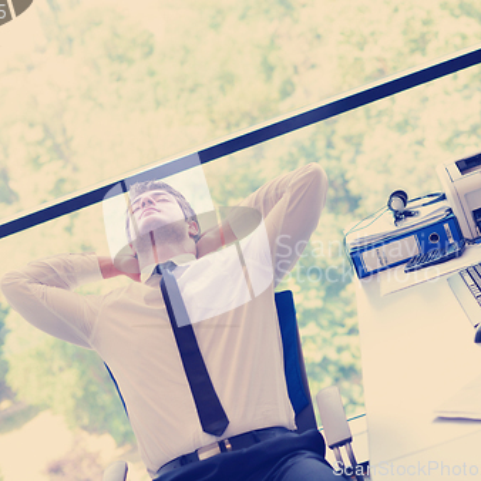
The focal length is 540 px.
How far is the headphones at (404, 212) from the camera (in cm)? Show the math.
Opposite edges: (390, 210), (444, 193)
Real size ≈ 20.5 cm
Apparent size = sqrt((444 - 390)^2 + (210 - 193)^2) = 57 px
Distance = focal length * real size / apparent size = 540 * 20.5 / 57 = 194.2 cm
